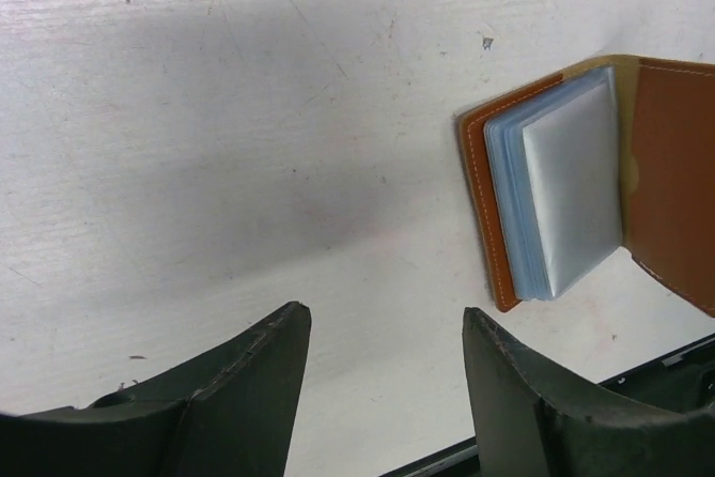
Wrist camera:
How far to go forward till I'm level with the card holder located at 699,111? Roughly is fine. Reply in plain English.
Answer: 3 inches in the pointing direction.
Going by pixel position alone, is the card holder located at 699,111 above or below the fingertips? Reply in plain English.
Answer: The card holder located at 699,111 appears above the fingertips in the picture.
